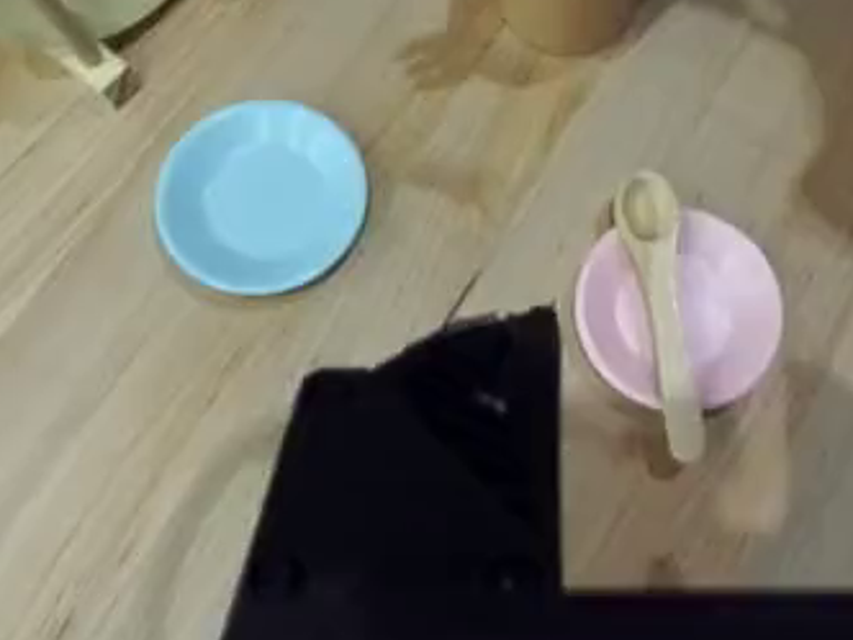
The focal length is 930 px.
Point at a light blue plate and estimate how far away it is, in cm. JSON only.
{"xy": [265, 186], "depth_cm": 36.4}
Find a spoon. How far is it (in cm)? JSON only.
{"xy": [648, 204], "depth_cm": 36.2}
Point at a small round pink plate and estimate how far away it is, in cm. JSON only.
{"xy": [728, 278], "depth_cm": 36.1}
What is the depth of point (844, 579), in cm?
33.8
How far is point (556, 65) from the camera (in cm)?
39.1
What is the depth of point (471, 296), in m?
0.359
